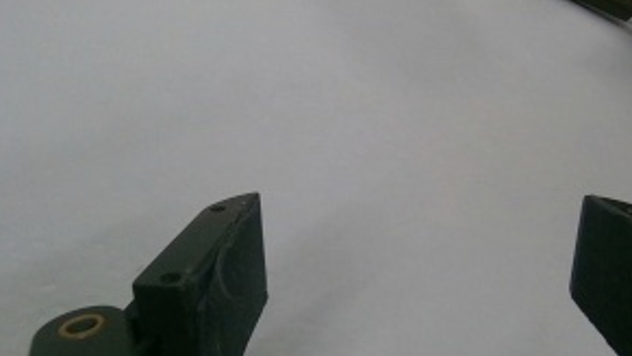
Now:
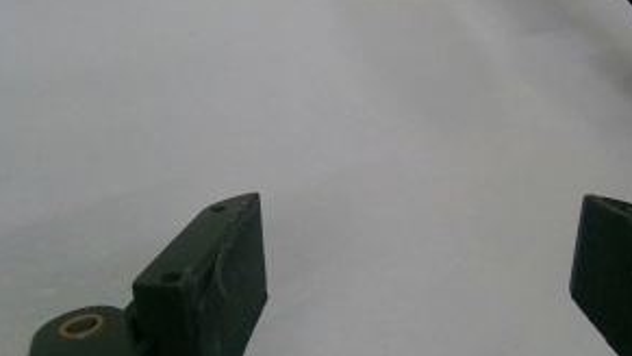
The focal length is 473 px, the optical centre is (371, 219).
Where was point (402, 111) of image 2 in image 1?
[385, 77]
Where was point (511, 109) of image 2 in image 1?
[499, 62]
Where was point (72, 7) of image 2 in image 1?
[40, 19]
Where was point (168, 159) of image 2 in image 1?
[152, 150]
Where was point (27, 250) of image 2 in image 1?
[22, 251]
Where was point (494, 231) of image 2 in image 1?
[495, 182]
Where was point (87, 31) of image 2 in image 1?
[58, 39]
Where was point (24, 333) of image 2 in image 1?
[29, 328]
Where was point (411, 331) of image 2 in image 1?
[420, 288]
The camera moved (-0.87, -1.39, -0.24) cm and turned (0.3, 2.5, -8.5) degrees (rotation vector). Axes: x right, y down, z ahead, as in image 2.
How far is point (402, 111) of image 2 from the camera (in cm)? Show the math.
Match in image 1: (385, 77)
Lens distortion: small
Without the rotation = (385, 77) rotated by (-0.3, -2.5, 8.5) degrees = (385, 82)
Parallax in y = 82 - 111 = -29 px
Pixels from centre = 82 - 219 = -137 px
Depth = (focal length × move down - pixels from centre × move ahead) / parallax = (473 × (-1.39) - (-137) × (-0.24)) / (-29) = (-657.47 - 32.88) / (-29) = -690.35 / (-29) = 23.8 cm
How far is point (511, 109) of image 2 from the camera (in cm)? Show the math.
Match in image 1: (499, 62)
Lens distortion: small
Without the rotation = (499, 62) rotated by (-0.3, -2.5, 8.5) degrees = (498, 85)
Parallax in y = 85 - 109 = -24 px
Pixels from centre = 85 - 219 = -134 px
Depth = (focal length × move down - pixels from centre × move ahead) / parallax = (473 × (-1.39) - (-134) × (-0.24)) / (-24) = (-657.47 - 32.16) / (-24) = -689.63 / (-24) = 28.7 cm
